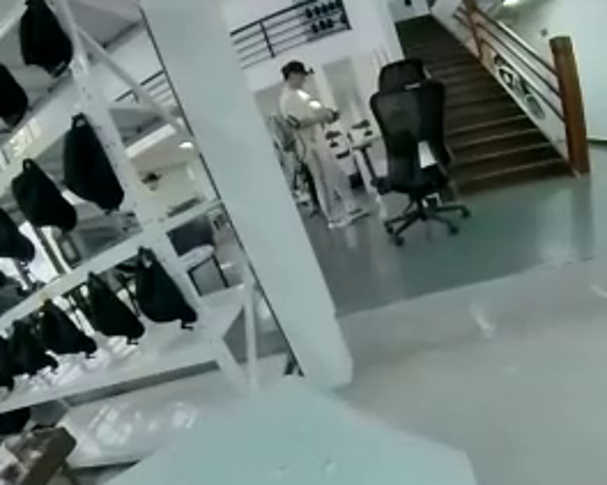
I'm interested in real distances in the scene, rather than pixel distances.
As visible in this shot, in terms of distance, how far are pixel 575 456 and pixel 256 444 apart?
1.03m

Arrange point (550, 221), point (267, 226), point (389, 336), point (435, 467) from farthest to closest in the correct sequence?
1. point (550, 221)
2. point (389, 336)
3. point (267, 226)
4. point (435, 467)

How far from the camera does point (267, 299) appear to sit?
1.52 m

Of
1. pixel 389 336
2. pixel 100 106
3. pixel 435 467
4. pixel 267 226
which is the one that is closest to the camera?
pixel 435 467

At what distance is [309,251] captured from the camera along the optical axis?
60.65 inches

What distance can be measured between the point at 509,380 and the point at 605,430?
1.448ft

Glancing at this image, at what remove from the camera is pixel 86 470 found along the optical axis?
61.68 inches

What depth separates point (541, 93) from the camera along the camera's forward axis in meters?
3.14

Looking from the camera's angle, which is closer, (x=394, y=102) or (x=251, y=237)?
(x=251, y=237)

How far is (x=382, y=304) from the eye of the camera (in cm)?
165.5

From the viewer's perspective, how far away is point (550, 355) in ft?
4.01

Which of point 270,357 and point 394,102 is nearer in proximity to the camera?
point 270,357

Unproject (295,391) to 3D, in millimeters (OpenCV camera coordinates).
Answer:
(-20, 282, 625)

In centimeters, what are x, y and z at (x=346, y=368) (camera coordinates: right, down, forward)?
(20.2, 60.8, 160.4)

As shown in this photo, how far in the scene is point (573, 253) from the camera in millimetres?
1451

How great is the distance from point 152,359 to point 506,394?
4.517 feet

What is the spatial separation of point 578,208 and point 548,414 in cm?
165.5

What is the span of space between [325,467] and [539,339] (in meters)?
1.42

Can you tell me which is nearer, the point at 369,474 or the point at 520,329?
the point at 369,474

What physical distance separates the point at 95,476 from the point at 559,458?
2.20m

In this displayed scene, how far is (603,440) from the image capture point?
0.76 m

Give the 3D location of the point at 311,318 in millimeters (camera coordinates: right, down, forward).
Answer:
(33, 336, 1542)

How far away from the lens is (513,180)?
3017 millimetres
